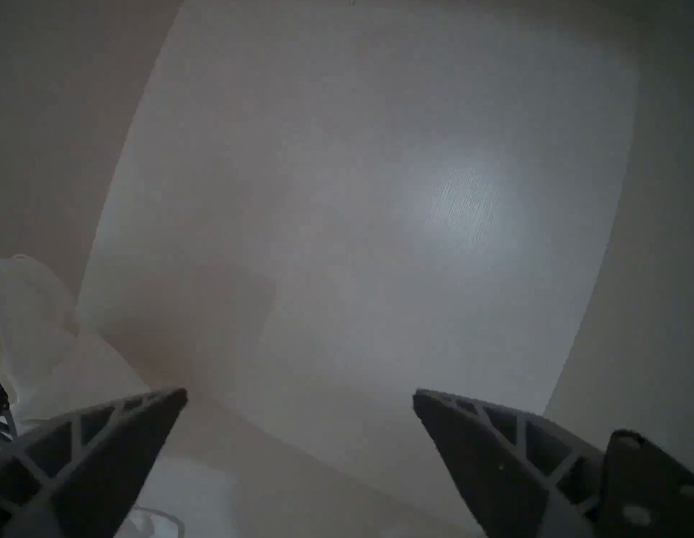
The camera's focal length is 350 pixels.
> depth of the wardrobe back wall seen at (347, 194)
A rough figure will do. Answer in a sentence.
The wardrobe back wall seen at (347, 194) sits 23 inches from the camera.
> Estimate depth: the point at (604, 224). A rough figure will do. Answer in a sentence.
The point at (604, 224) sits 20 inches from the camera.
> Work out how far the point at (245, 344) is from the camera's viewpoint. A rough figure will do. Answer in a sentence.
The distance from the camera to the point at (245, 344) is 24 inches.
> Where along the depth axis is the point at (87, 214), counting from the camera? A rough figure will do. Answer in a sentence.
From the look of it, the point at (87, 214) is 27 inches from the camera.
> Depth to the point at (497, 248), please. A rough figure will do. Answer in a sentence.
In this image, the depth of the point at (497, 248) is roughly 21 inches.
> What's the distance to the point at (550, 254) from the camera position? A rough figure will do. Answer in a sentence.
The point at (550, 254) appears at a camera distance of 20 inches.
